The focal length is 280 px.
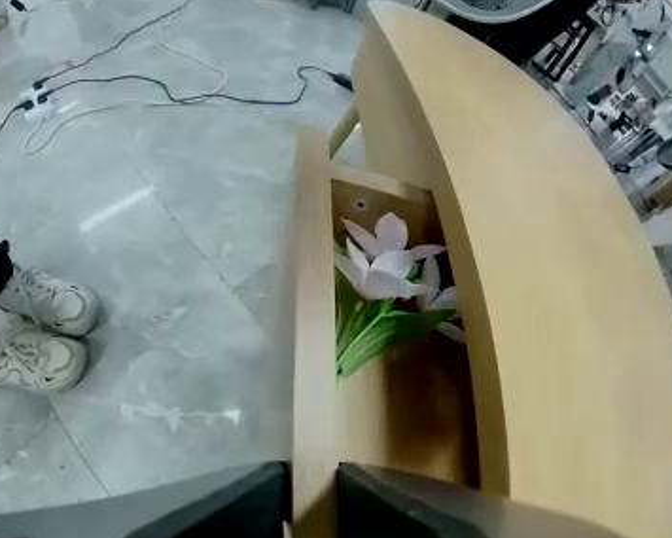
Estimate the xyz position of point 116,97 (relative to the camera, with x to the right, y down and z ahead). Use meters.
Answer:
(-0.686, -0.591, 0.730)

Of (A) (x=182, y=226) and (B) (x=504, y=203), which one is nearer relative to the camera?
(B) (x=504, y=203)

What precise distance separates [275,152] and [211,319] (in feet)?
1.74

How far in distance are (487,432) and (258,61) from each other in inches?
55.07

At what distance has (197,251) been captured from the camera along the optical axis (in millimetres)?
572

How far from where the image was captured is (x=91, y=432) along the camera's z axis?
33.4 cm

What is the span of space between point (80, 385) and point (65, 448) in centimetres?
11.7

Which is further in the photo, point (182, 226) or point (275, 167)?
point (275, 167)

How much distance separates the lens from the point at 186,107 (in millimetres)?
796

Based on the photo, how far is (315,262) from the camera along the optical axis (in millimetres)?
117

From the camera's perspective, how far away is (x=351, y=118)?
569 millimetres

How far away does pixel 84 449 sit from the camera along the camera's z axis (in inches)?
12.38

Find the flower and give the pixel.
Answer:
(381, 273)

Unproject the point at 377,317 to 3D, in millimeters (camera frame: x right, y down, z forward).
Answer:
(22, 25, 146)

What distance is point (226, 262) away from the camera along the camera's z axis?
583 mm

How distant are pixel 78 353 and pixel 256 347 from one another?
0.33 m

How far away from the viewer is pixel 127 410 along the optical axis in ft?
1.24

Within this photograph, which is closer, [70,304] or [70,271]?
[70,304]
